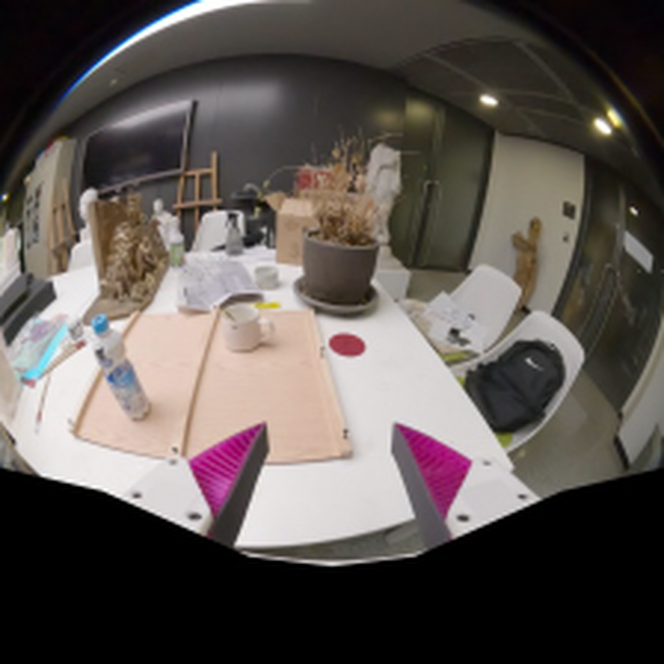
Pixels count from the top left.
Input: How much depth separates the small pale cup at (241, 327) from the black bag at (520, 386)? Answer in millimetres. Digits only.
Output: 227
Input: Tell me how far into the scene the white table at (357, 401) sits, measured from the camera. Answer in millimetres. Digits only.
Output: 491
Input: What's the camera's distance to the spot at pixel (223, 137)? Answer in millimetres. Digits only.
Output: 1854
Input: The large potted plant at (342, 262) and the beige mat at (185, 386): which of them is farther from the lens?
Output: large potted plant
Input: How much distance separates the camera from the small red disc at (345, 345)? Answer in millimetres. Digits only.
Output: 638
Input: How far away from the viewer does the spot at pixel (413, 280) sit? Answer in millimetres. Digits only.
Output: 3216
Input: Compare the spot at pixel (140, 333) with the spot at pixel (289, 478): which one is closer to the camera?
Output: spot at pixel (289, 478)
